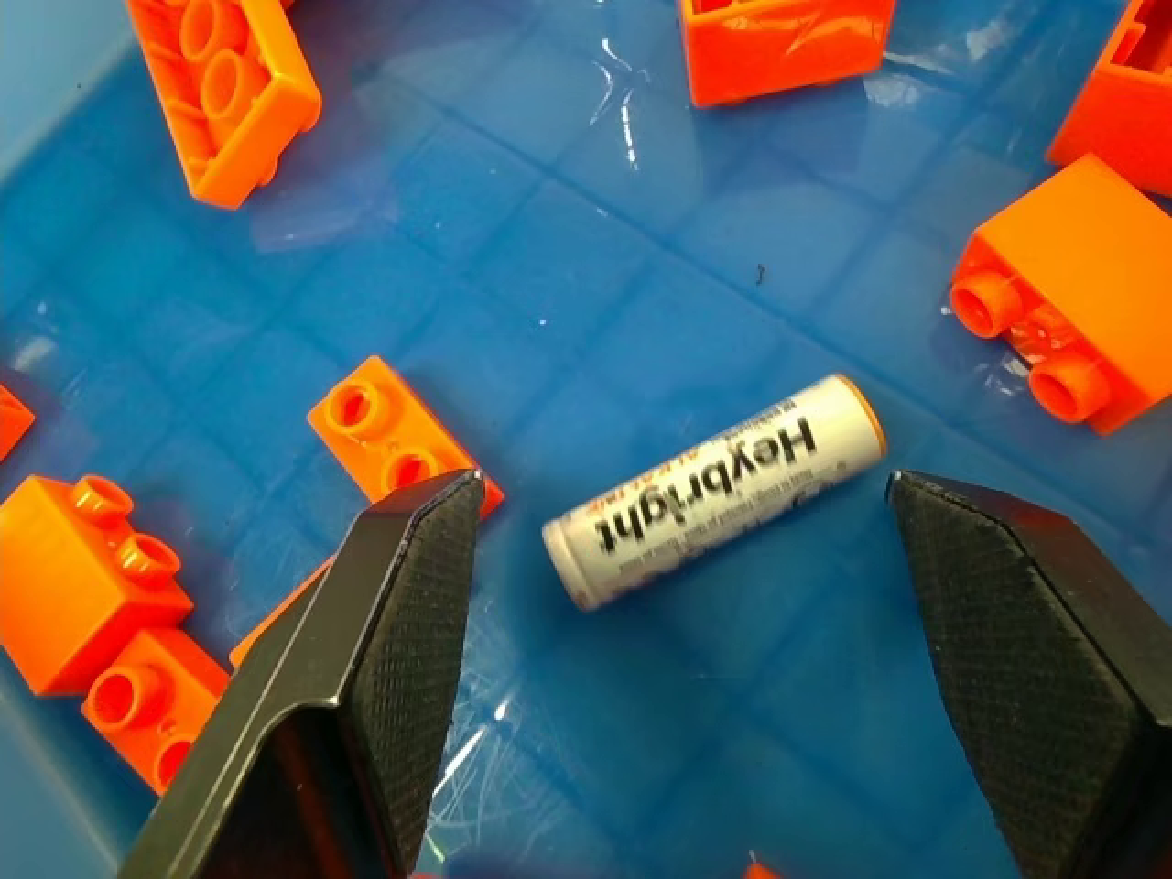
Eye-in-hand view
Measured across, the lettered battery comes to 13 millimeters.
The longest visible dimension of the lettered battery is 50 millimeters.
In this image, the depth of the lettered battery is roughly 101 millimeters.
